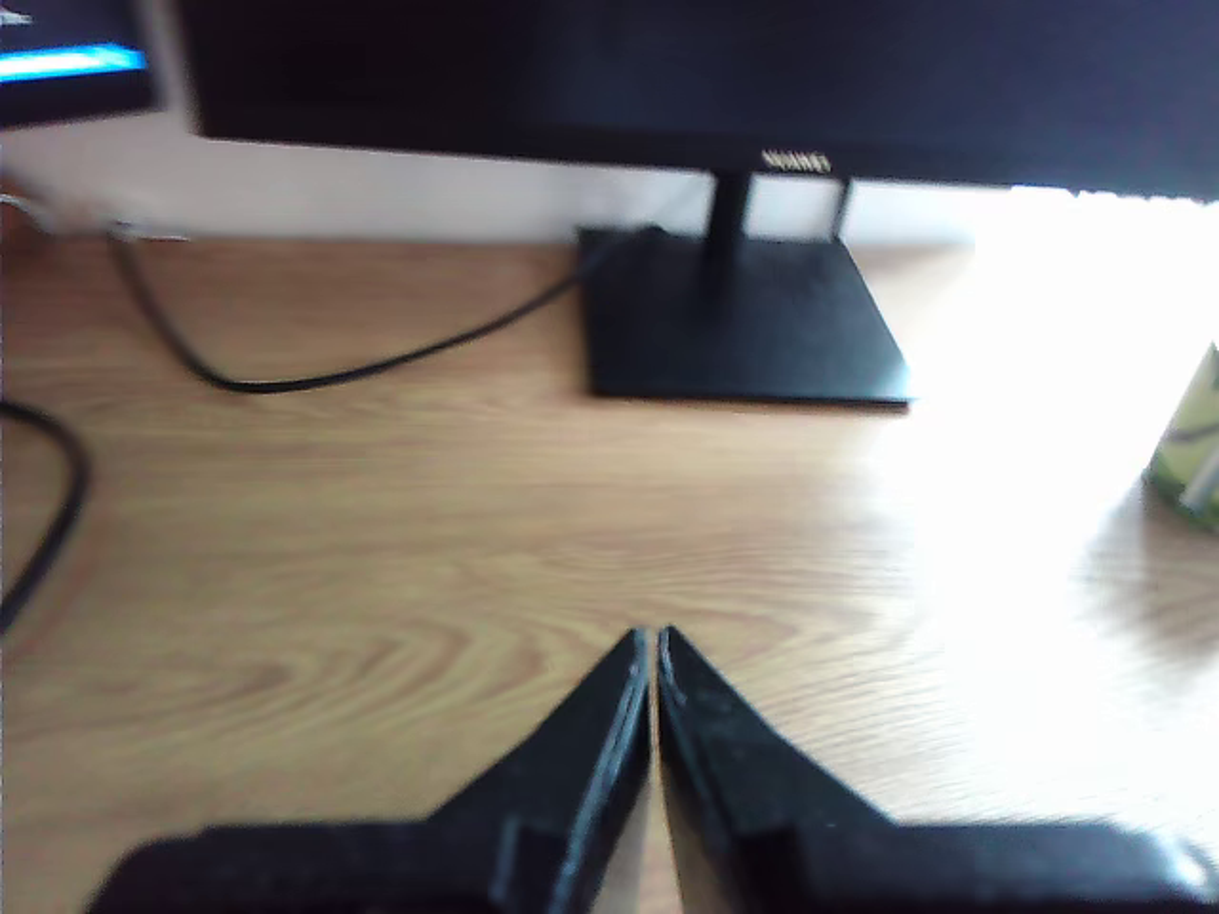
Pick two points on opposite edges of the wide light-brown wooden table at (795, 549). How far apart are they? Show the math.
Actual size ≈ 49.4 cm
Endpoints: (52, 572), (1198, 537)
Size in the image = √((1198 − 52)² + (572 − 537)²) = 1147 px
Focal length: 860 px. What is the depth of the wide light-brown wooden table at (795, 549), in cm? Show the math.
Distance from the camera = focal length × actual size / size in the image = 860 × 49.4 / 1147 = 37.0 cm
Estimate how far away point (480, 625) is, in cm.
33.3
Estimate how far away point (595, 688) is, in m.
0.109
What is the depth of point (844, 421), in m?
0.452
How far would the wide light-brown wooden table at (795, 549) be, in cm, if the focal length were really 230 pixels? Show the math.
Distance from the camera = focal length × actual size / size in the image = 230 × 49.4 / 1147 = 9.9 cm
